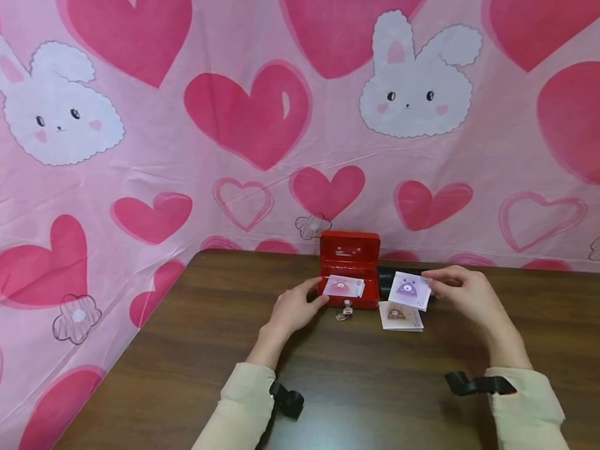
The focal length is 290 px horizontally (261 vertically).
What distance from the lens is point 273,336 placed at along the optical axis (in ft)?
1.505

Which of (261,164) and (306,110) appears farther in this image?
(261,164)

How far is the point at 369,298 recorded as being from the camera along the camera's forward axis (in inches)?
23.81

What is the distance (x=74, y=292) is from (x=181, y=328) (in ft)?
0.649

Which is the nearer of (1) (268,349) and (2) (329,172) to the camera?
(1) (268,349)

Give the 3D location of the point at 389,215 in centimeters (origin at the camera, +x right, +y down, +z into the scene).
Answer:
(19.7, -2.2, 64.0)

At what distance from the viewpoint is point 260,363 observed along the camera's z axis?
42.7 centimetres

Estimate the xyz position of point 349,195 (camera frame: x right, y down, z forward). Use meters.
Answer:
(0.107, -0.070, 0.627)

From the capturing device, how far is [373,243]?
0.621 meters

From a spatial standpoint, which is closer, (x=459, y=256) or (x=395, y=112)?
(x=395, y=112)

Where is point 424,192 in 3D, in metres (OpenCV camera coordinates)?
(0.251, -0.073, 0.590)

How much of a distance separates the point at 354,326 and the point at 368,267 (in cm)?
14.8

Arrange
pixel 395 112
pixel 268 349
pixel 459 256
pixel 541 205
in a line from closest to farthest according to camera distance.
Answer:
pixel 268 349 → pixel 395 112 → pixel 541 205 → pixel 459 256

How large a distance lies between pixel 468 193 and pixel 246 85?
19.41 inches

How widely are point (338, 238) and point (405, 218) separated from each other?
15.5cm

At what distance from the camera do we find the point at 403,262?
2.389ft

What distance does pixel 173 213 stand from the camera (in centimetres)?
62.4

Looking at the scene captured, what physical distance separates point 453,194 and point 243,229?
0.483 meters

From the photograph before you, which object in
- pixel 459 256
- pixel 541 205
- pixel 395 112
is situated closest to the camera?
pixel 395 112

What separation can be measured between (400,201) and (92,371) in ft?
2.160

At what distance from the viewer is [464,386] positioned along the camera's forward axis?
0.382 m

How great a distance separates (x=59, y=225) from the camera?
438mm

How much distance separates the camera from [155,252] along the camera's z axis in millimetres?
636
